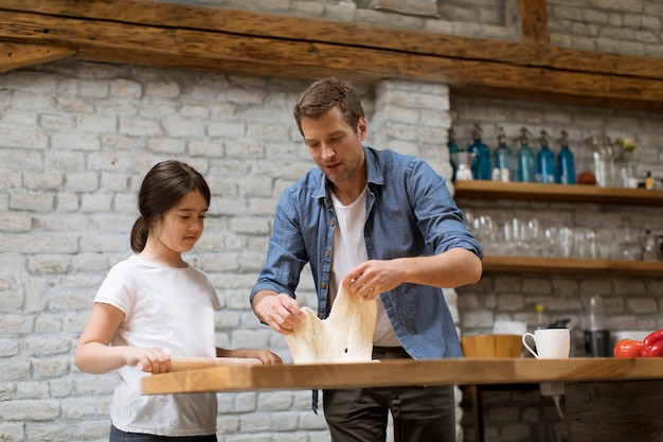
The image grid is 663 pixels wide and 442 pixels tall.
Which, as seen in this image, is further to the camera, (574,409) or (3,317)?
(3,317)

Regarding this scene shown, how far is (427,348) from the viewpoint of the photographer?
227cm

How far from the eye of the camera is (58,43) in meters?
4.10

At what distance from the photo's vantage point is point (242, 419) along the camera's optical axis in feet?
13.6

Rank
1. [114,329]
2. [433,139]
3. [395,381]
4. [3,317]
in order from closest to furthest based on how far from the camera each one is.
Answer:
[395,381], [114,329], [3,317], [433,139]

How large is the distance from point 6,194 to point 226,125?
1159 millimetres

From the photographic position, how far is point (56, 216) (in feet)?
13.4

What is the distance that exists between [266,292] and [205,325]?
0.62 feet

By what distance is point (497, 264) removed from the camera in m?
4.59

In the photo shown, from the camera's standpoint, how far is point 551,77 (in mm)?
4867

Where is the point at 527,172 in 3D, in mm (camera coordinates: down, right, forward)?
(-287, 1156, 4902)

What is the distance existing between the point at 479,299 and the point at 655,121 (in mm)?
1725

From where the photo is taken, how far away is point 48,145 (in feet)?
13.6

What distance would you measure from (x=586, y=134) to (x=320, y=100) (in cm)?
341

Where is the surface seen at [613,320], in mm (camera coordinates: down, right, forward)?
(604, 1712, 5051)

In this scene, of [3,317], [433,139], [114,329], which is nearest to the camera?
[114,329]

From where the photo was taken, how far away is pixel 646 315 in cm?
514

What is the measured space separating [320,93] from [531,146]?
3.11m

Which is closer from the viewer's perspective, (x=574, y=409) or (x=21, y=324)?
(x=574, y=409)

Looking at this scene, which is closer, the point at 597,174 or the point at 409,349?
the point at 409,349

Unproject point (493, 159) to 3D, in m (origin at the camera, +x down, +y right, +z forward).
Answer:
(-0.37, 0.96, 4.96)

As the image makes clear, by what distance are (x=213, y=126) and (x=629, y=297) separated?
273cm

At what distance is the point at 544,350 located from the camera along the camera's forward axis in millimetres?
2107
